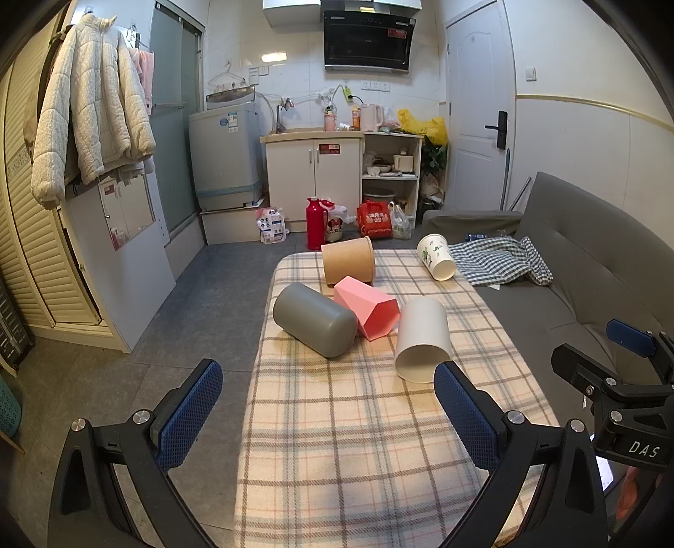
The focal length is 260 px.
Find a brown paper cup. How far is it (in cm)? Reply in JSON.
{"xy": [349, 259], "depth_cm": 44.1}
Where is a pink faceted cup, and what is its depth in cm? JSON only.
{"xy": [368, 307], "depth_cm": 34.4}
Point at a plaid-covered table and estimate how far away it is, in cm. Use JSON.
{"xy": [337, 443], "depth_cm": 23.9}
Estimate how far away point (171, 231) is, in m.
1.475
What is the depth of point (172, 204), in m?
1.459
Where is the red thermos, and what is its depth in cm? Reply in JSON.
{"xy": [316, 223], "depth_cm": 168.8}
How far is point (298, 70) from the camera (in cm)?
162.5
